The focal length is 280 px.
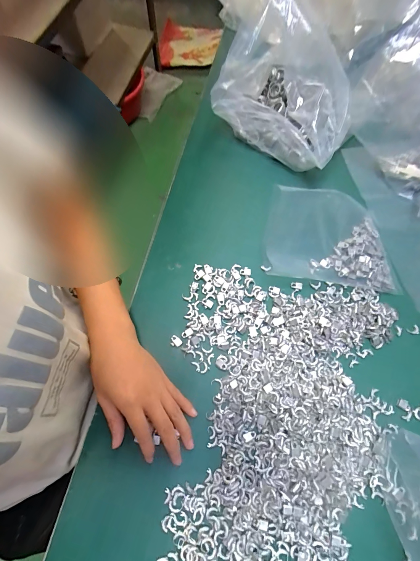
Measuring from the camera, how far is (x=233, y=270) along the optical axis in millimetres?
393

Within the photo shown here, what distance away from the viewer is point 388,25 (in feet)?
1.36

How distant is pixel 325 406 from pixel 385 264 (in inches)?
8.75

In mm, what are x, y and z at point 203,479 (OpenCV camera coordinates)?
(-7, 216, 273)

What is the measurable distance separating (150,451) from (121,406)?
0.197 feet

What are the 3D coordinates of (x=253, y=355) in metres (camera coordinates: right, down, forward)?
(0.053, 0.096, 0.332)

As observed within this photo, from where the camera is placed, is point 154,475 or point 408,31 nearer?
point 154,475

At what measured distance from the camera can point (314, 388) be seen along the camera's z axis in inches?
12.41

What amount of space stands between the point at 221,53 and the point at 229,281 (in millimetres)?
629

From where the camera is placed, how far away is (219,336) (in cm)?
34.7

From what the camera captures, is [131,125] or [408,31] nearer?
[408,31]

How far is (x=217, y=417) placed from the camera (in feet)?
0.98

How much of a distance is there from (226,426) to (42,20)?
1675 mm

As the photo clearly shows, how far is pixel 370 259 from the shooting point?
1.319 feet

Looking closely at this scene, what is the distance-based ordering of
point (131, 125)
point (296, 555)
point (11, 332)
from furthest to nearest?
point (131, 125)
point (296, 555)
point (11, 332)

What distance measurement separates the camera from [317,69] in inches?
18.67

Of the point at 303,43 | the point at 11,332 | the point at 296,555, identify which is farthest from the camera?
the point at 303,43

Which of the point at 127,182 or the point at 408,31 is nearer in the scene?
the point at 408,31

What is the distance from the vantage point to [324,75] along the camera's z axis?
0.46 meters

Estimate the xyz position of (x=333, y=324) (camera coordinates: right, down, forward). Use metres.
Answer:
(0.158, 0.060, 0.353)

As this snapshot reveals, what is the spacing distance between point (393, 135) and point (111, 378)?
0.57 m

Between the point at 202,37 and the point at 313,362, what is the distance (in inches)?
87.44

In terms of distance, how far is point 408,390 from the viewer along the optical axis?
0.33 metres
